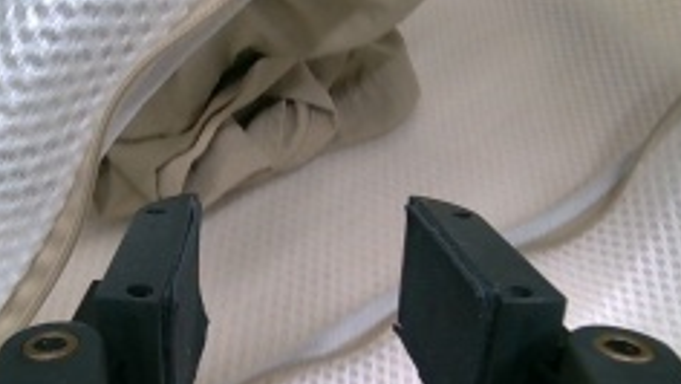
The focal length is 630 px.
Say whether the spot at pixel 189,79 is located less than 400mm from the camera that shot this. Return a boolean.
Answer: true
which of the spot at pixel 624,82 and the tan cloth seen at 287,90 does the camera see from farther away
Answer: the spot at pixel 624,82
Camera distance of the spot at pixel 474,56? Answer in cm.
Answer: 28.2cm
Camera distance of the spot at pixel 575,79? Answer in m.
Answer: 0.285m
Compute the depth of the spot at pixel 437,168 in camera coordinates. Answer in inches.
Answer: 9.5in
